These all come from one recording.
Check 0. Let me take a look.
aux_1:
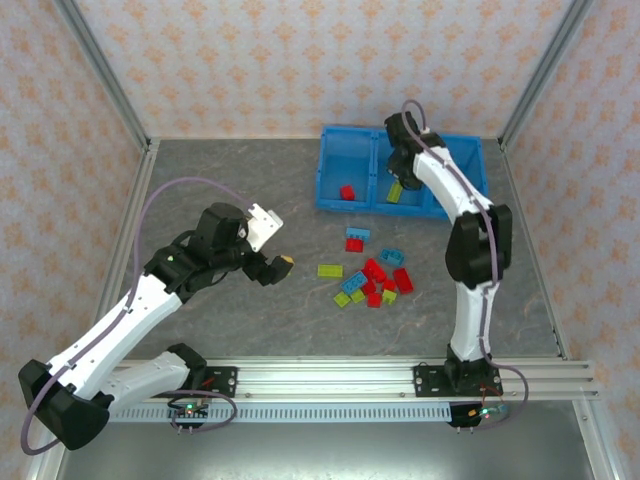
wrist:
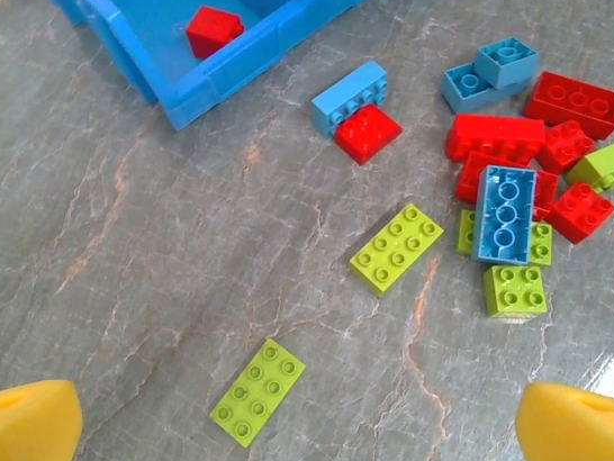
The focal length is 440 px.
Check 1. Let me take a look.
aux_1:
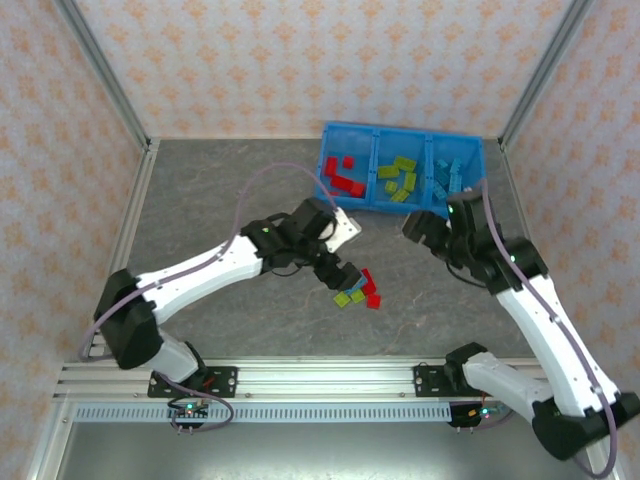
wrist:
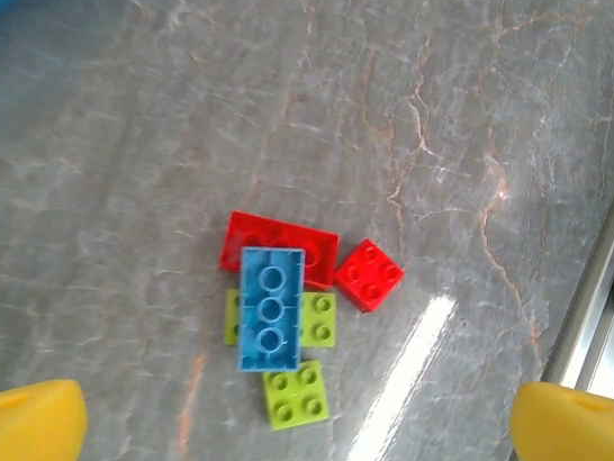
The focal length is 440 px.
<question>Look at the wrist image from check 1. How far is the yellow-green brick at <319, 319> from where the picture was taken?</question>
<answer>approximately 25.7 centimetres</answer>
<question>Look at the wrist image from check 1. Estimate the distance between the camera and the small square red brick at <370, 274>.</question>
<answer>approximately 26.2 centimetres</answer>
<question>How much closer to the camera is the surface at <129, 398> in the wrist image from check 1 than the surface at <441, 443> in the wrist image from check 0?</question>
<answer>4.2 centimetres</answer>
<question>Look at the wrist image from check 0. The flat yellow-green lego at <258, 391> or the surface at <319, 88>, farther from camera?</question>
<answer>the surface at <319, 88></answer>
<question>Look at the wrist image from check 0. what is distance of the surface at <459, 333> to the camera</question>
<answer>approximately 30.5 centimetres</answer>
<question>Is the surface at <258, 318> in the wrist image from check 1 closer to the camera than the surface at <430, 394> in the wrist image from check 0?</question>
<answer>yes</answer>
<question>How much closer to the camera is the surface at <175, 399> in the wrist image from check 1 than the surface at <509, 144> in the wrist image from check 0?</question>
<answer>9.0 centimetres</answer>
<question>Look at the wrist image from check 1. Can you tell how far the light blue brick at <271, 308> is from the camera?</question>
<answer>approximately 23.1 centimetres</answer>
